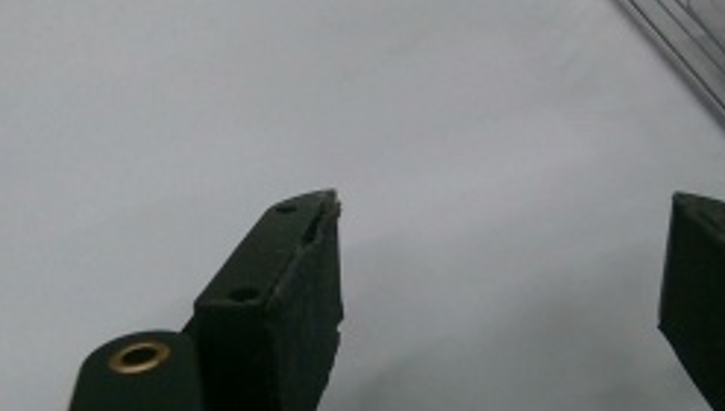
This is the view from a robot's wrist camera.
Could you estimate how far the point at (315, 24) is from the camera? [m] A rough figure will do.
approx. 0.19 m
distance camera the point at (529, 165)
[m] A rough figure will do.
approx. 0.14 m
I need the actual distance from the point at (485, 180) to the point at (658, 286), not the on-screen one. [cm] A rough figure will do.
approx. 4 cm
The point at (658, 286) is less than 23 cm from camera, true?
yes
